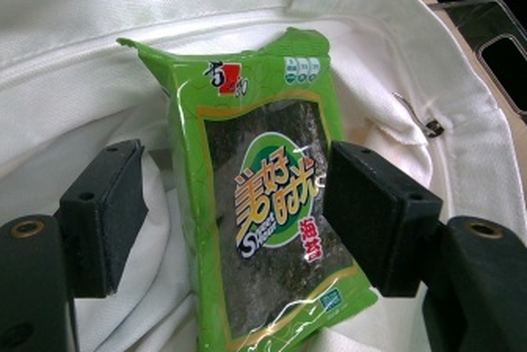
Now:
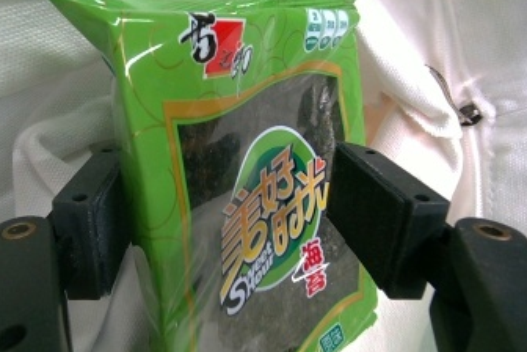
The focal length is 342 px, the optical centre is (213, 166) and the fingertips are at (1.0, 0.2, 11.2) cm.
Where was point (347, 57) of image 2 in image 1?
[324, 88]
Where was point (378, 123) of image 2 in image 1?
[364, 140]
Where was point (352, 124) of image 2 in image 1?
[333, 136]
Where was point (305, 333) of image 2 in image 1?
[307, 289]
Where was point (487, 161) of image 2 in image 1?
[451, 162]
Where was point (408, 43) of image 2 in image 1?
[379, 79]
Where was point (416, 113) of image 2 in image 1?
[388, 128]
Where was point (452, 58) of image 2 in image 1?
[413, 87]
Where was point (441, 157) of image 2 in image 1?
[415, 161]
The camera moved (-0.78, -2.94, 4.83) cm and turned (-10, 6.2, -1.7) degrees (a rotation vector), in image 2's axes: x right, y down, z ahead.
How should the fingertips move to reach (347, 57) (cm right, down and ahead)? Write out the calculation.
Same point in image 1: (324, 88)
Lens distortion: small
Without the rotation = (324, 88) rotated by (10, -6.2, 1.7) degrees = (292, 28)
Disparity in x = 292 - 347 = -55 px
Pixels from centre = 292 - 213 = 79 px
Depth = (focal length × move right - pixels from centre × move ahead) / disparity = (342 × (-0.78) - 79 × 4.83) / (-55) = (-266.76 - 381.57) / (-55) = -648.33 / (-55) = 11.8 cm
Right of the camera = (x - centre x) × depth / focal length = (347 - 213) × 11.8 / 342 = 4.6 cm
Down from the camera = (y - centre y) × depth / focal length = (57 - 166) × 11.8 / 342 = -3.8 cm
Offset = (right, down, depth) - fingertips = (4.6, -3.8, 11.8) - (1.0, 0.2, 11.2) = (3.6, -4.0, 0.6) cm
If I closed now, would that point be between the fingertips? no
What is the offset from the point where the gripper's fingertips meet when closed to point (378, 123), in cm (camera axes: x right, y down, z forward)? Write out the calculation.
Same point in image 1: (364, 140)
Lens distortion: small
Without the rotation = (364, 140) rotated by (10, -6.2, 1.7) degrees = (327, 85)
Disparity in x = 327 - 378 = -51 px
Pixels from centre = 327 - 213 = 114 px
Depth = (focal length × move right - pixels from centre × move ahead) / disparity = (342 × (-0.78) - 114 × 4.83) / (-51) = (-266.76 - 550.62) / (-51) = -817.38 / (-51) = 16.0 cm
Right of the camera = (x - centre x) × depth / focal length = (378 - 213) × 16.0 / 342 = 7.7 cm
Down from the camera = (y - centre y) × depth / focal length = (123 - 166) × 16.0 / 342 = -2.0 cm
Offset = (right, down, depth) - fingertips = (7.7, -2.0, 16.0) - (1.0, 0.2, 11.2) = (6.7, -2.2, 4.8) cm
If I closed now, would that point be between the fingertips? no
